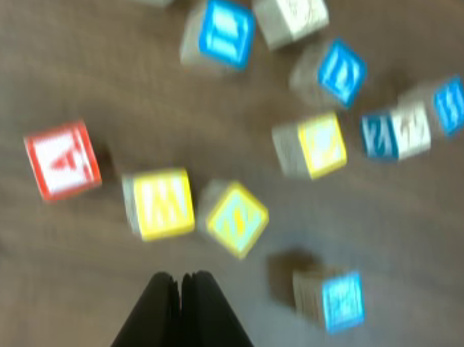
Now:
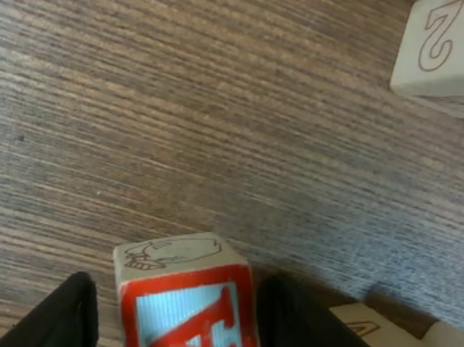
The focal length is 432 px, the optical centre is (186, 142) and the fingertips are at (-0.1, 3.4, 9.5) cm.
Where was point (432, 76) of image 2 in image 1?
[189, 53]
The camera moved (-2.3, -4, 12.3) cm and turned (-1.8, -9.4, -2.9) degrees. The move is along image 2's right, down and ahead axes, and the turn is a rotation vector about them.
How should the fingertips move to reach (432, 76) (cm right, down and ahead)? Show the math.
In image 1: (189, 53)
Lens distortion: small
Without the rotation = (189, 53) rotated by (1.8, 9.4, 2.9) degrees = (266, 39)
Shift in x = 266 - 432 = -166 px
Pixels from centre = 266 - 186 = 80 px
Depth = (focal length · move right - pixels from centre · move ahead) / shift = (432 · (-2.3) - 80 · 12.3) / (-166) = (-993.6 - 984) / (-166) = -1977.6 / (-166) = 11.9 cm
Right of the camera = (x - centre x) · depth / focal length = (432 - 186) · 11.9 / 432 = 6.8 cm
Down from the camera = (y - centre y) · depth / focal length = (76 - 142) · 11.9 / 432 = -1.8 cm
From the fingertips = (right, down, depth) - fingertips = (6.8, -1.8, 11.9) - (-0.1, 3.4, 9.5) = (6.9, -5.2, 2.4) cm
Between the fingers? no
